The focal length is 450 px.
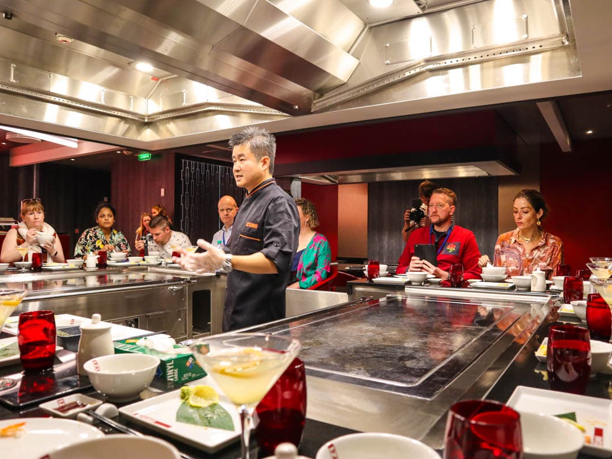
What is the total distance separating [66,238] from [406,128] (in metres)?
6.54

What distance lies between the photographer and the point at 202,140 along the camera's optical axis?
6.59 m

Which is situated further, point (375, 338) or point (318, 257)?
point (318, 257)

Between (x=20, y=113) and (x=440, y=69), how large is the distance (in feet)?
14.8

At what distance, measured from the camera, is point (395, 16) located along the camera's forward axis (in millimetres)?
4225

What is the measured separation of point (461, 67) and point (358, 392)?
3744 millimetres

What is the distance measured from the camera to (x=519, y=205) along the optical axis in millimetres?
3722

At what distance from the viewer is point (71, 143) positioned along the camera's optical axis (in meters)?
7.04

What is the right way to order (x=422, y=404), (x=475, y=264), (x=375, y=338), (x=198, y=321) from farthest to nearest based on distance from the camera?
(x=198, y=321), (x=475, y=264), (x=375, y=338), (x=422, y=404)

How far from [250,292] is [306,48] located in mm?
2201

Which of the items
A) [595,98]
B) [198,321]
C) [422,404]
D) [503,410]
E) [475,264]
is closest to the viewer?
[503,410]

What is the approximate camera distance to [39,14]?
102 inches

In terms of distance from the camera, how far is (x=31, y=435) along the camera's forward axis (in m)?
0.78

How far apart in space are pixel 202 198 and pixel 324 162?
3.48m

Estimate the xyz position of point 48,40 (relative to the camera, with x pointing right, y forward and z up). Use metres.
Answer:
(-2.83, 4.94, 2.08)

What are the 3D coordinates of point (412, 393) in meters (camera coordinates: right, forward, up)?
(0.24, 1.03, -0.37)

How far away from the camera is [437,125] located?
17.5ft

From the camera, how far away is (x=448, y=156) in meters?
5.19

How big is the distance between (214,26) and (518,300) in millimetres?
2464

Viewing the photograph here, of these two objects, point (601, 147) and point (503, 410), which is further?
point (601, 147)

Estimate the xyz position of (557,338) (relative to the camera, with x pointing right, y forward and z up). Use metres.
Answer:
(0.58, 1.05, -0.25)

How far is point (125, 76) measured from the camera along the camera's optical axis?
19.3ft

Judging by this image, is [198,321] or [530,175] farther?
[530,175]
